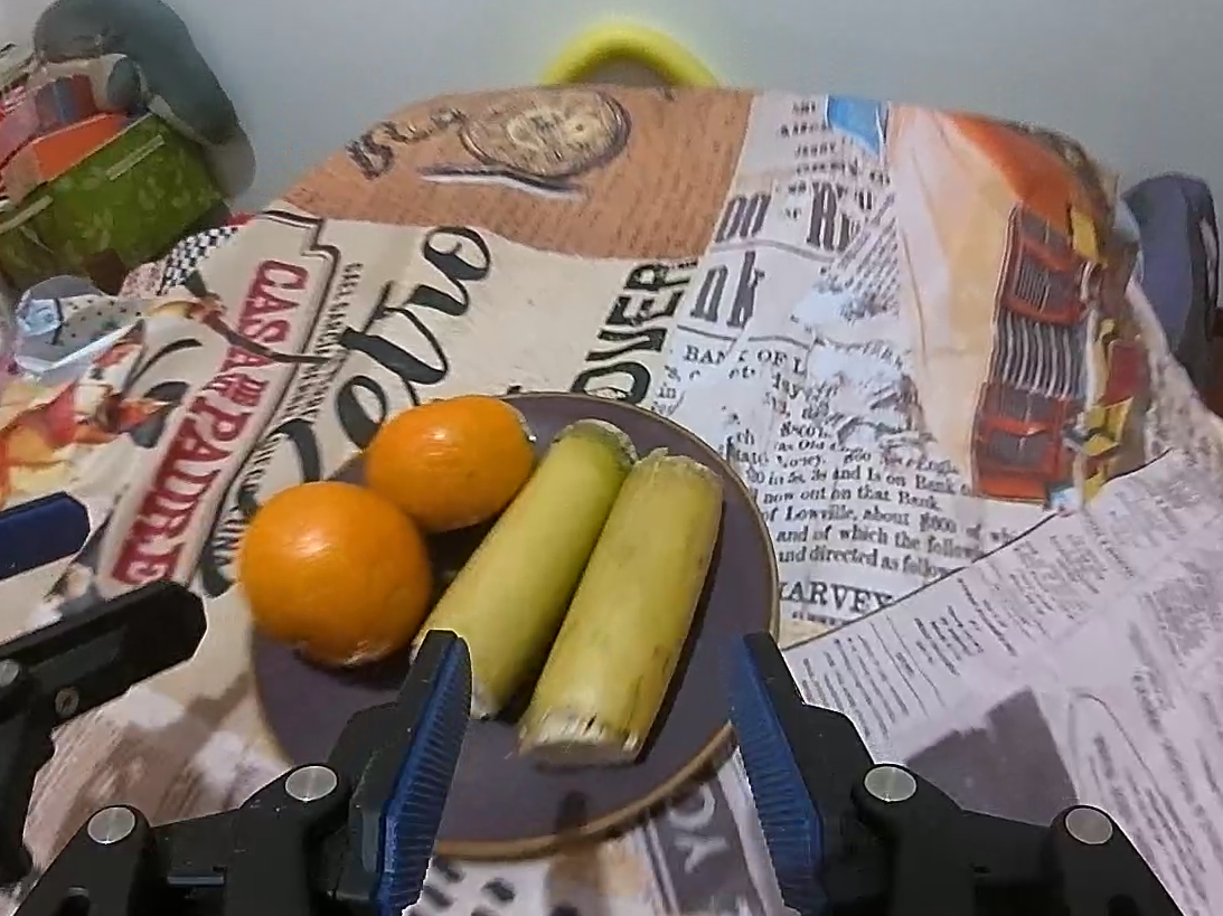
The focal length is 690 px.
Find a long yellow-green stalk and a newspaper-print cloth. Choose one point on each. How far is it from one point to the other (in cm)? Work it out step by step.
Long yellow-green stalk: pixel (617, 650), depth ≈ 19.7 cm
Newspaper-print cloth: pixel (1040, 584), depth ≈ 22.6 cm
Gap in the image plane ≈ 16.6 cm
Depth gap = 22.6 - 19.7 = 2.9 cm
Total distance = √(gap in the image plane² + depth gap²) = √(16.6² + 2.9²) = 16.9 cm
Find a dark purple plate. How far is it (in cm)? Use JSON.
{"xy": [511, 806], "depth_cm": 19.2}
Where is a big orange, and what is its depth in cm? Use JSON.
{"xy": [337, 579], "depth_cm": 20.5}
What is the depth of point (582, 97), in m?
0.520
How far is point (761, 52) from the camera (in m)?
1.038
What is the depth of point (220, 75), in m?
1.203
